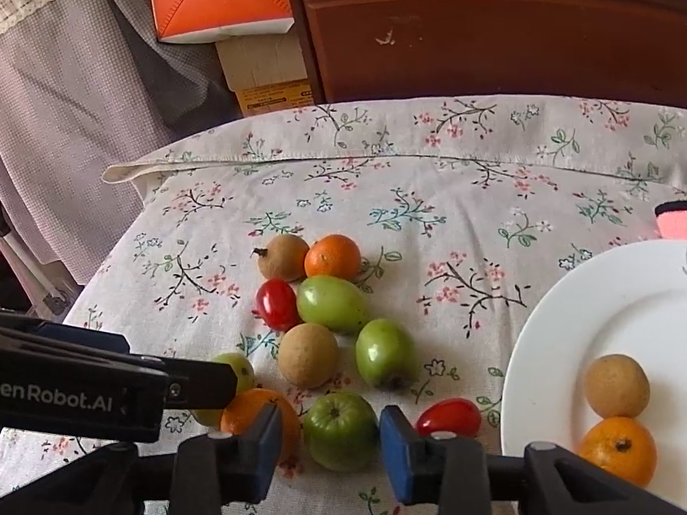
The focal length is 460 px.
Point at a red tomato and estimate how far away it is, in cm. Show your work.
Location: (450, 414)
Opposite edges: (419, 415), (482, 418)
Size in the image = √((482 - 419)² + (418 - 415)²) = 63 px
True size ≈ 2.5 cm
Distance from the camera = focal length × true size / size in the image = 460 × 2.5 / 63 = 18.3 cm
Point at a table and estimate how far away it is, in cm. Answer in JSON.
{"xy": [458, 190], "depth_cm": 29.1}
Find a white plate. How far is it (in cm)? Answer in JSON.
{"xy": [673, 325], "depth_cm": 17.6}
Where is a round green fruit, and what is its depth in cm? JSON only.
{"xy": [341, 430], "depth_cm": 14.5}
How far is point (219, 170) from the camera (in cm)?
37.0
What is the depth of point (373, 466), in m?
0.178
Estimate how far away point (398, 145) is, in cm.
33.3
